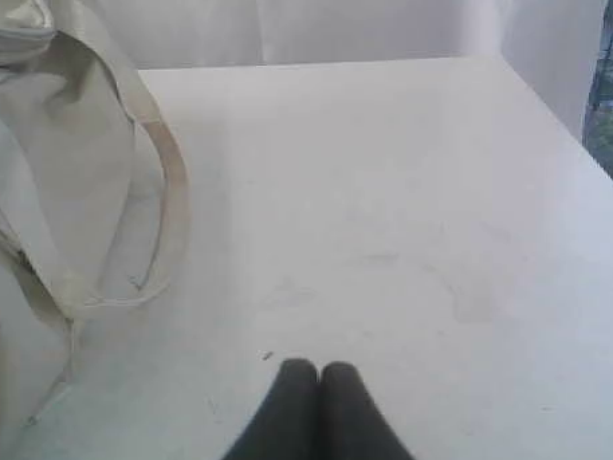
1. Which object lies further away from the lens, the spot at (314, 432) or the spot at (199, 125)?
the spot at (199, 125)
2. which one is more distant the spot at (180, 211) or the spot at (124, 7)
the spot at (124, 7)
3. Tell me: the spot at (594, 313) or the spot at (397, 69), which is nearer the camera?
the spot at (594, 313)
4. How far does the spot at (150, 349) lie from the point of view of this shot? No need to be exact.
0.36 meters
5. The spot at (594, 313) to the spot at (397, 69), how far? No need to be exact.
0.39 meters
